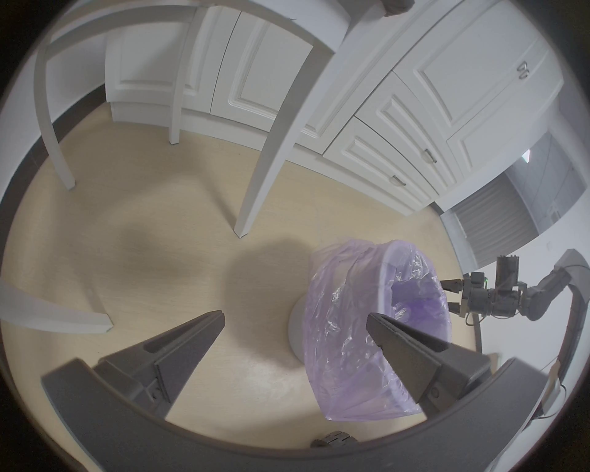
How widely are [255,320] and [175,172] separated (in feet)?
1.341

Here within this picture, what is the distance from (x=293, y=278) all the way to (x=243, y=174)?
329 millimetres

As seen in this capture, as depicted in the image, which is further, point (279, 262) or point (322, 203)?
point (322, 203)

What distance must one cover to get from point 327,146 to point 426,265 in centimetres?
48.1

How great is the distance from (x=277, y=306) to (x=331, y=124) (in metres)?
0.539

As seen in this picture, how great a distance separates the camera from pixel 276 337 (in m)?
0.288

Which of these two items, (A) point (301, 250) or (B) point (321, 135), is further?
(B) point (321, 135)

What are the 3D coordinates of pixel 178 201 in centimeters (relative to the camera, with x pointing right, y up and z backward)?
(-27.0, 8.3, -31.6)

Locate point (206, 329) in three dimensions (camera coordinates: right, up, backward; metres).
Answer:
(-0.047, -0.049, -0.071)

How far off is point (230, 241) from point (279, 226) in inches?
5.28

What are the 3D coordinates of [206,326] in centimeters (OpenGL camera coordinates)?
(-4.7, -4.8, -7.2)

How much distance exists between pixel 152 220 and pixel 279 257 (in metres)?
0.299

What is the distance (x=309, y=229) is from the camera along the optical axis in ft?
1.534

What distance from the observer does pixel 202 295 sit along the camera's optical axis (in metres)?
0.262

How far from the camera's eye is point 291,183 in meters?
0.522

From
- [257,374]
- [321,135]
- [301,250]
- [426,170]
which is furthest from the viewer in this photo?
[426,170]

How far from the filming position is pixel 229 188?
0.398m

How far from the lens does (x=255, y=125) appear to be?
428mm

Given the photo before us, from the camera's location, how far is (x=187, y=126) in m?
0.397

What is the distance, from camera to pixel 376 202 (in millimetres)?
788

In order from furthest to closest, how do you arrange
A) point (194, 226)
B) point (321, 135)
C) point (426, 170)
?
point (426, 170), point (321, 135), point (194, 226)

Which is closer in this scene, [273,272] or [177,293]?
[177,293]

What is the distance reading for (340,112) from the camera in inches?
15.65
